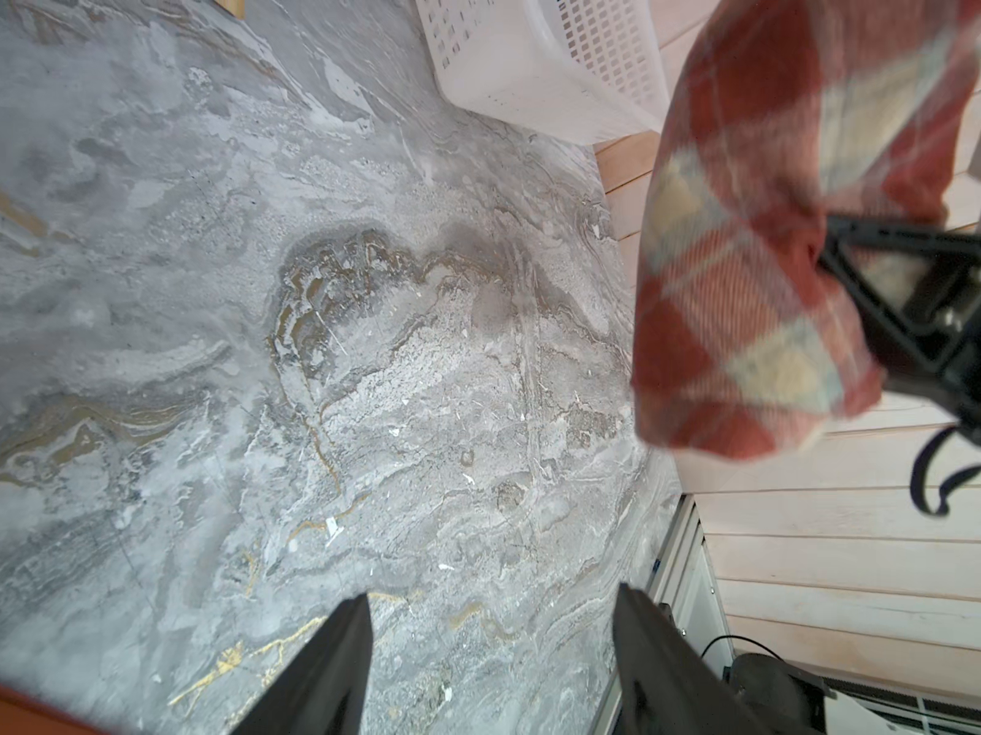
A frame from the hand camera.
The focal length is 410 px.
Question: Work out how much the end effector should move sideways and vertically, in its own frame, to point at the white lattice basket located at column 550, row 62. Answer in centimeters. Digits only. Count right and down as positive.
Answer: (3.6, -13.5)

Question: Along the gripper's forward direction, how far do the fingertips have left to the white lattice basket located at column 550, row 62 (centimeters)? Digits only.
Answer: 25.1

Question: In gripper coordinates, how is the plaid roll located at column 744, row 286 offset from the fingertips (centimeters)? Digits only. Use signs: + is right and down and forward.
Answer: (11.2, -3.8, 11.9)

